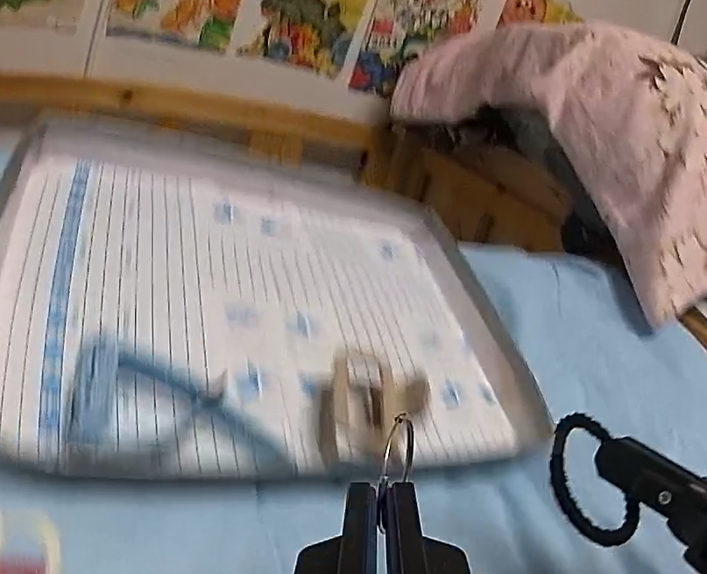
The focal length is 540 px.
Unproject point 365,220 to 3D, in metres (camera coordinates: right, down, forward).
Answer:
(0.011, -0.059, 0.476)

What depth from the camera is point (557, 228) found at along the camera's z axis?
0.796m

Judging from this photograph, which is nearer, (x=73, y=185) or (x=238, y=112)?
(x=73, y=185)

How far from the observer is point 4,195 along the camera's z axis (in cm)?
26.9

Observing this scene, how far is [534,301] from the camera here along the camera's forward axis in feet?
1.643

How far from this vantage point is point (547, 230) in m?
0.818

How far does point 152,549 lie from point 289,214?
29.3 cm

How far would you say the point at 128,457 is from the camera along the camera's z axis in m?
0.200

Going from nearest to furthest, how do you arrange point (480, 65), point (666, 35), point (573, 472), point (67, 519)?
point (67, 519)
point (573, 472)
point (480, 65)
point (666, 35)

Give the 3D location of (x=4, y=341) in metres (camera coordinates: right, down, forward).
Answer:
(-0.174, 0.021, 0.228)

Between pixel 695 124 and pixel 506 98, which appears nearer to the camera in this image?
pixel 695 124

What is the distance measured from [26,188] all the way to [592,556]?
418 mm

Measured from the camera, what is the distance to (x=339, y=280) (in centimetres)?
39.5

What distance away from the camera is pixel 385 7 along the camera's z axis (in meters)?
1.099

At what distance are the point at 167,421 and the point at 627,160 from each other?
603 millimetres

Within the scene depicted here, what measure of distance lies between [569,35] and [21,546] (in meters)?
0.843

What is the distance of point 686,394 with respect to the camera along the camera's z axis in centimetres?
43.6

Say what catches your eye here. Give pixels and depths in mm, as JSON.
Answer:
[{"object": "blue strap", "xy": [106, 383], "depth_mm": 204}, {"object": "grey tray", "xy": [246, 462], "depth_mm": 234}, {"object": "beige clip", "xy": [364, 396], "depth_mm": 286}]
